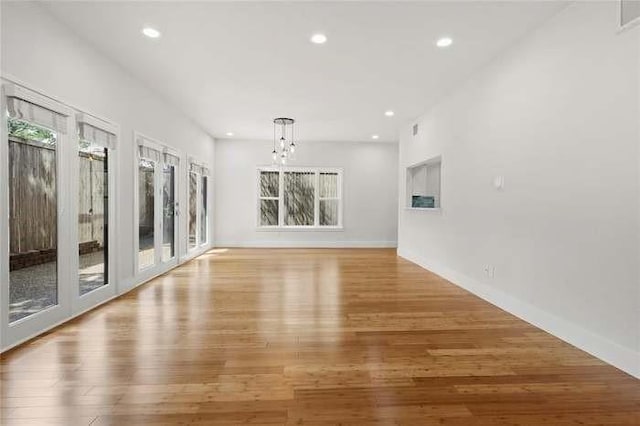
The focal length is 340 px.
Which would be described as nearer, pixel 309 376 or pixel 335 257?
pixel 309 376

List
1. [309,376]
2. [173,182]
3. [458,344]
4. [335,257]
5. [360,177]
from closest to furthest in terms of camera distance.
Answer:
1. [309,376]
2. [458,344]
3. [173,182]
4. [335,257]
5. [360,177]

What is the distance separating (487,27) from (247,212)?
23.7 feet

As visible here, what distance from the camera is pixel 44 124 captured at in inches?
119

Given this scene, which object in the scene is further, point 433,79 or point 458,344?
point 433,79

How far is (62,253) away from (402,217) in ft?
20.2

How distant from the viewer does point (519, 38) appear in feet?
11.6

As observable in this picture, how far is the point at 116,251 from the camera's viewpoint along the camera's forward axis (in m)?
4.25

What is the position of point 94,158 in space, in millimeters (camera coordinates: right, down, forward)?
(-2610, -631, 3941)

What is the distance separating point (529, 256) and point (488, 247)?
72cm

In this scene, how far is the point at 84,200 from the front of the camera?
375 centimetres

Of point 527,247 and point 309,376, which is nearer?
point 309,376

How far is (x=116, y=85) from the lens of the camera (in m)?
4.26

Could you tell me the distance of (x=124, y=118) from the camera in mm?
4457

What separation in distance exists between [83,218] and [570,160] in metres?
4.80

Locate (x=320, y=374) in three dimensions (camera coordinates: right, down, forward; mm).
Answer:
(3, 1075, 2268)

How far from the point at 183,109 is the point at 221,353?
16.7 feet

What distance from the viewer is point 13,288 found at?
2.85 metres

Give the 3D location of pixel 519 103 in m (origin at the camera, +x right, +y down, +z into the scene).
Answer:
(2.08, -1.14, 3.55)

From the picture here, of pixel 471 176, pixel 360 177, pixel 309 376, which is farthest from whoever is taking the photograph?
pixel 360 177

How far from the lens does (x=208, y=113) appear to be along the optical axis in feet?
21.6

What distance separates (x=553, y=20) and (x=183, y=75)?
426cm

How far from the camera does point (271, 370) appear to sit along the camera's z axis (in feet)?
7.63
